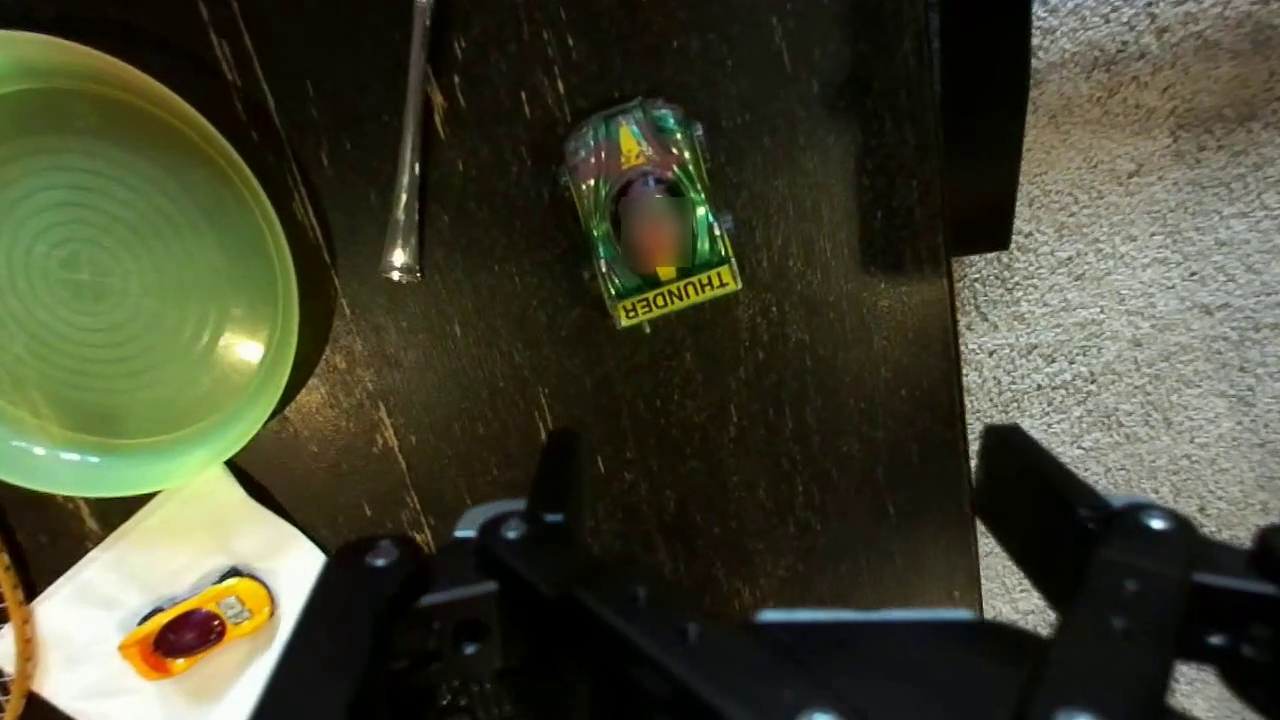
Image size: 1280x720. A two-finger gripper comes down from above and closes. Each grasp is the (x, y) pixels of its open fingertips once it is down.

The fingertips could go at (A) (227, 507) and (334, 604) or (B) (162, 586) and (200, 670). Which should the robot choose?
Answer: B

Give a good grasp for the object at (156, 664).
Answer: [[172, 577], [239, 655]]

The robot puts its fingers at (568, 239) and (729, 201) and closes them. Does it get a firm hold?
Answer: Yes

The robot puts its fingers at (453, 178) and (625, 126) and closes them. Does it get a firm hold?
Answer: No

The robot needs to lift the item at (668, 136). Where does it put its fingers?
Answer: [[558, 230], [728, 175]]

